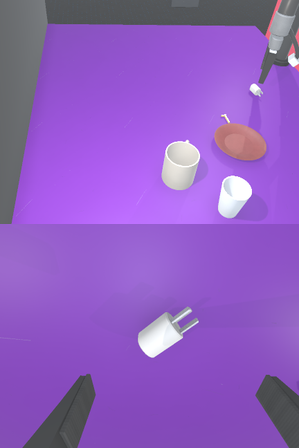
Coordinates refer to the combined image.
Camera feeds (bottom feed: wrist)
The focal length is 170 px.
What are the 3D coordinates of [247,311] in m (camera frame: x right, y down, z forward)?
(0.092, -0.022, 0.157)

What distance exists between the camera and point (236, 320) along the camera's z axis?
0.161 m

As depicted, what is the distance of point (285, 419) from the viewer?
0.243ft

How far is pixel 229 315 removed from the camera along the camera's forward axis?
15.9 cm

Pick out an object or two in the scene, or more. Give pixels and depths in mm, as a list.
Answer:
- plug [164,333]: 135 mm

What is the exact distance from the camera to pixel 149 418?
0.788ft

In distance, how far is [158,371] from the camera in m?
0.194

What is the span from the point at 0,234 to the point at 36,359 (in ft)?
0.377

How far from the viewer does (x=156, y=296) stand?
0.493 ft

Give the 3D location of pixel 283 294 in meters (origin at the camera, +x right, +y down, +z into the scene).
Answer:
(0.119, -0.036, 0.149)

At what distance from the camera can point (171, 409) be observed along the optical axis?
0.230 metres

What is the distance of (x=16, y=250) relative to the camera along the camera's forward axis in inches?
5.28

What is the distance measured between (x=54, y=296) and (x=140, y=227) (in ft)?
0.298
